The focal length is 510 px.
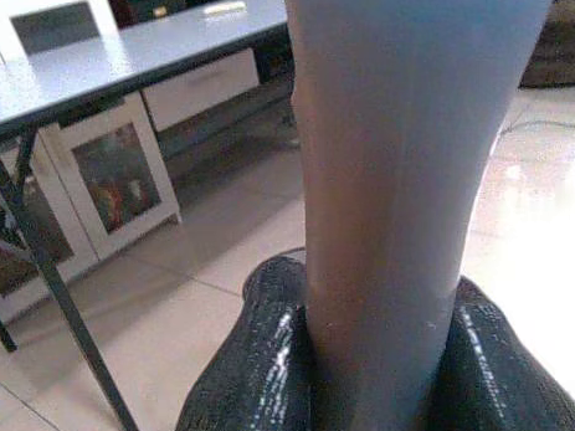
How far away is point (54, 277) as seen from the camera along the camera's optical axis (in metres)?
0.815

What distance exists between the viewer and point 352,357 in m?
0.064

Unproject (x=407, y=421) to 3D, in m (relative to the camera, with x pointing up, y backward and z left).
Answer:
(-0.029, -0.070, -0.017)

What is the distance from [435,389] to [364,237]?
0.097ft

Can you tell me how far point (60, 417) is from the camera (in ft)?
3.534

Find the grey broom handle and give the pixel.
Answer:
[398,193]

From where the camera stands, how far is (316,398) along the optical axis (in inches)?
2.85

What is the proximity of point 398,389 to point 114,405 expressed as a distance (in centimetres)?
98.3

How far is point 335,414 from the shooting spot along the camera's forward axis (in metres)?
0.070

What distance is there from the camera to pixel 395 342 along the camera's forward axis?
61 millimetres

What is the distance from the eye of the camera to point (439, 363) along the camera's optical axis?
6.7 centimetres

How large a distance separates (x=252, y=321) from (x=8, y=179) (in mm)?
783

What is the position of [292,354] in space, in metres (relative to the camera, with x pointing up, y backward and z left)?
(-0.018, -0.064, -0.001)

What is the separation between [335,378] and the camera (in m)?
0.067
